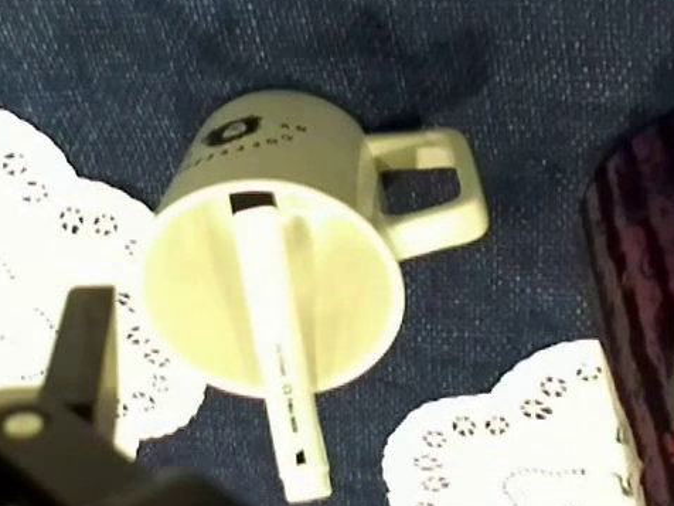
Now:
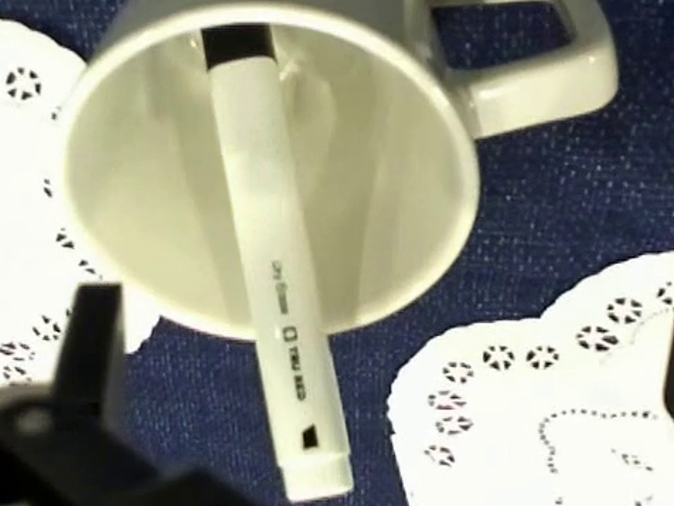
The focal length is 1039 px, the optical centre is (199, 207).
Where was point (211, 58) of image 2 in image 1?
[235, 210]
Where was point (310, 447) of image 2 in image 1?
[301, 464]
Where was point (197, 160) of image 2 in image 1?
[226, 276]
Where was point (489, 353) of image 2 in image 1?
[456, 423]
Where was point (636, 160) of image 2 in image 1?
[545, 272]
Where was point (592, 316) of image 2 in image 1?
[530, 392]
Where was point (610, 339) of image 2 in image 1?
[546, 410]
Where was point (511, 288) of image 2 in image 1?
[467, 370]
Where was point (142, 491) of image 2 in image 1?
on the gripper
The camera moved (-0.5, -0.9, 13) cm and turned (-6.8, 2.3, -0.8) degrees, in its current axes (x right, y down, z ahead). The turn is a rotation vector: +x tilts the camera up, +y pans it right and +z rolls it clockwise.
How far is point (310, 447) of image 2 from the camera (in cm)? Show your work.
Match in image 1: (301, 464)
Lens distortion: small
Corrected for the turn = (301, 464) rotated by (6.8, -2.3, 0.8) degrees = (255, 337)
Shift in y = 337 - 447 = -110 px
Pixels from centre = 337 - 207 = 130 px
Depth = (focal length * move down - pixels from centre * move ahead) / shift = (1039 * (-0.9) - 130 * 13) / (-110) = (-935.1 - 1690) / (-110) = -2625.1 / (-110) = 23.9 cm
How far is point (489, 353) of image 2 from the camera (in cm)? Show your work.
Match in image 1: (456, 423)
Lens distortion: small
Corrected for the turn = (456, 423) rotated by (6.8, -2.3, 0.8) degrees = (406, 299)
Shift in x = 406 - 489 = -83 px
Pixels from centre = 406 - 199 = 207 px
Depth = (focal length * move right - pixels from centre * move ahead) / shift = (1039 * (-0.5) - 207 * 13) / (-83) = (-519.5 - 2691) / (-83) = -3210.5 / (-83) = 38.7 cm
